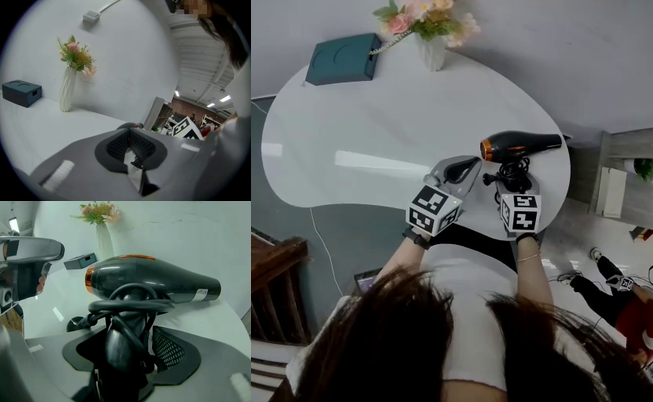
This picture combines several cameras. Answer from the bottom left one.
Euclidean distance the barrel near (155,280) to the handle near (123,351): 8.1 centimetres
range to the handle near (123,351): 6.9 centimetres
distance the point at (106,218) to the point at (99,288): 31.6 centimetres
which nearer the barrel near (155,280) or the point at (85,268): The barrel near (155,280)
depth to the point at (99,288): 10.4 centimetres
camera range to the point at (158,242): 27.4 centimetres
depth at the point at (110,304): 6.6 centimetres
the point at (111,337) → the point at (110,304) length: 3.3 centimetres
